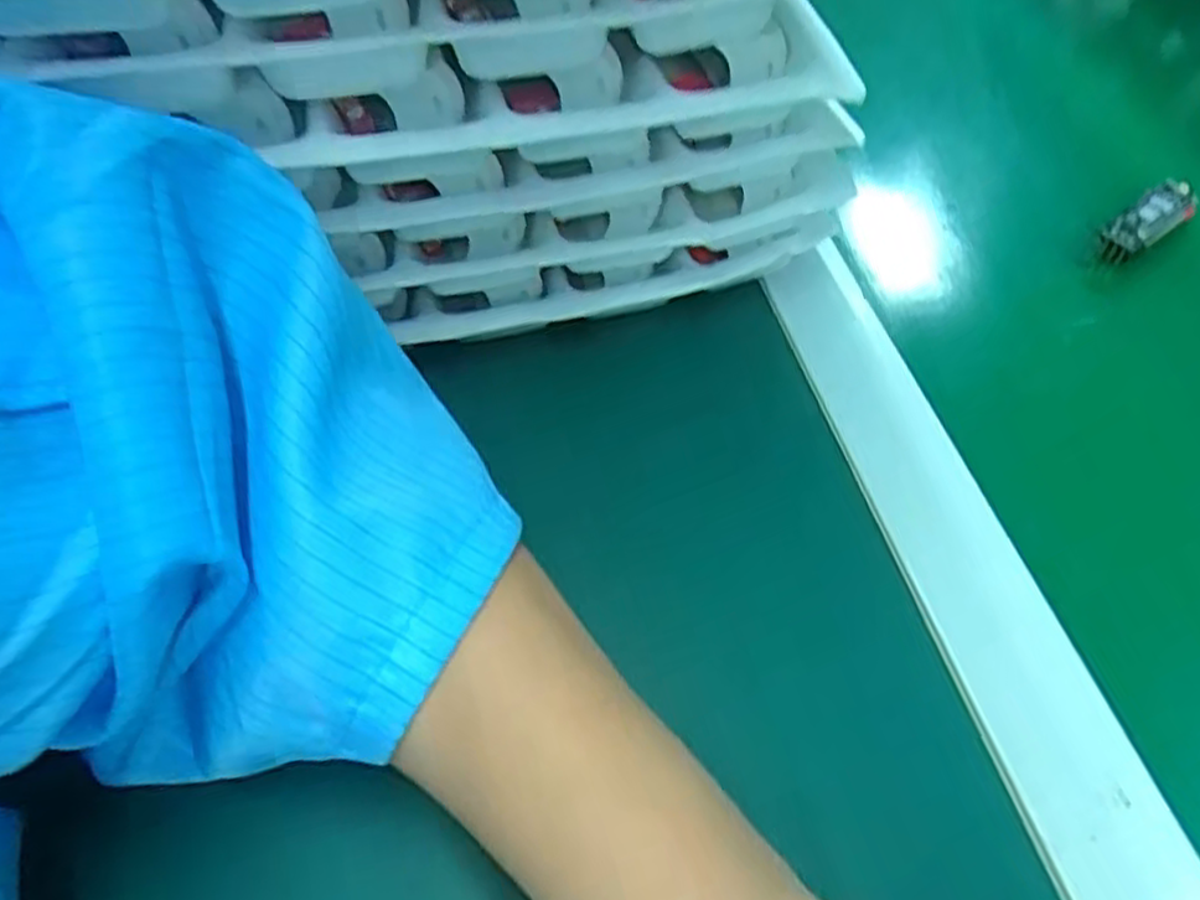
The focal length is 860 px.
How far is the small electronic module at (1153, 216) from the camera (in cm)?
38.9
